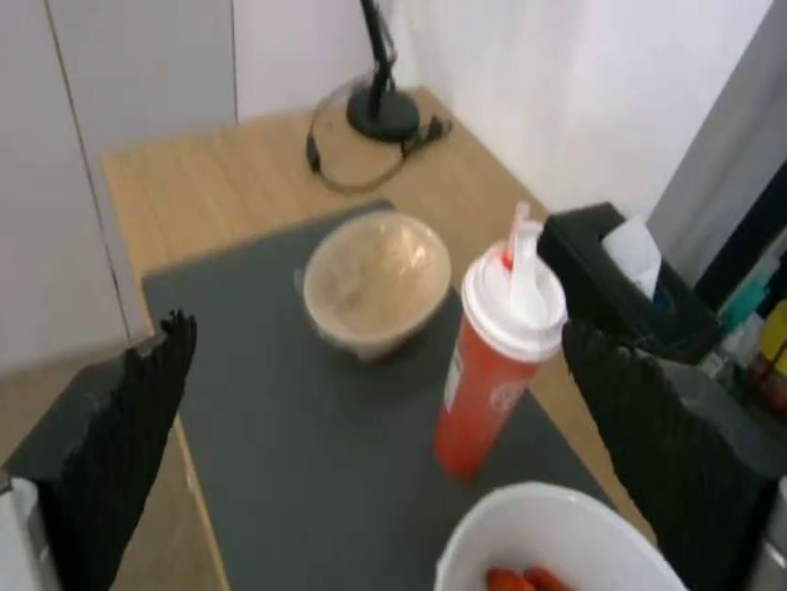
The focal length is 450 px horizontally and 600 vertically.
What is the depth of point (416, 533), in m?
0.451
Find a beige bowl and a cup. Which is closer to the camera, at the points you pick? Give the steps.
Beige bowl: at (380, 273), depth ~ 60.8 cm
Cup: at (511, 301), depth ~ 36.3 cm
Compare the depths: 36.3 < 60.8
Answer: cup
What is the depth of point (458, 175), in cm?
82.0
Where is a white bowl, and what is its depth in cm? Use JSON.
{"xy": [530, 524], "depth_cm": 40.4}
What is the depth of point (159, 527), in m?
1.131
